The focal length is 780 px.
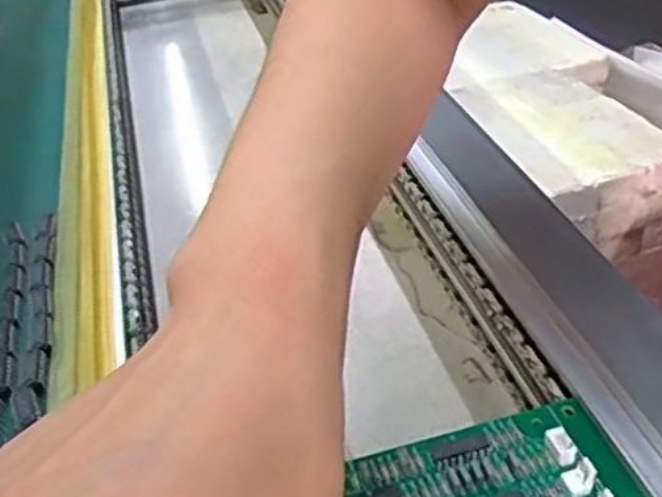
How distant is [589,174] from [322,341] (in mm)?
689

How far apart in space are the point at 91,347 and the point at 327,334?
0.497 feet

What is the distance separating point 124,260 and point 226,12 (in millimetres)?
687

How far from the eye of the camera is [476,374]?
431 mm

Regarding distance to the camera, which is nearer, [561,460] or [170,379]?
[170,379]

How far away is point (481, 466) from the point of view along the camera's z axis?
24.8 cm

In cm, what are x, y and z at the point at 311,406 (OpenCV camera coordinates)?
(-0.4, 3.5, 17.3)

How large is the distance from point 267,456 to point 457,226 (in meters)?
0.224

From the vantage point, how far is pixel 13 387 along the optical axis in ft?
0.918

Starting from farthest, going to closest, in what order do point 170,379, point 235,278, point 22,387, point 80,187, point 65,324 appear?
point 80,187 > point 65,324 > point 22,387 > point 235,278 > point 170,379

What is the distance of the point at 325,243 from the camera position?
0.201 metres

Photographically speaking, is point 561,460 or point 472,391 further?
point 472,391

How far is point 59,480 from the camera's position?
14.8 centimetres

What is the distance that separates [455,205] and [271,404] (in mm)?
224

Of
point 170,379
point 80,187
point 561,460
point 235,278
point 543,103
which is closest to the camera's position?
point 170,379

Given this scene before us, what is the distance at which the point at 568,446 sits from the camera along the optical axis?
0.248 metres

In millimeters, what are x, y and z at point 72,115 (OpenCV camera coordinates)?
(-159, -82, 488)

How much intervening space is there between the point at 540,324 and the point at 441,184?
0.103 meters

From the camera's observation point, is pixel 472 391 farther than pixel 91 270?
Yes

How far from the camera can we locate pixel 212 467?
149 mm

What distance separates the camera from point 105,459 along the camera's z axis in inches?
5.87

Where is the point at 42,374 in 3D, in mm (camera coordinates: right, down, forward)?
(-105, 46, 287)

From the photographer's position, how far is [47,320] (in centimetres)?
30.7
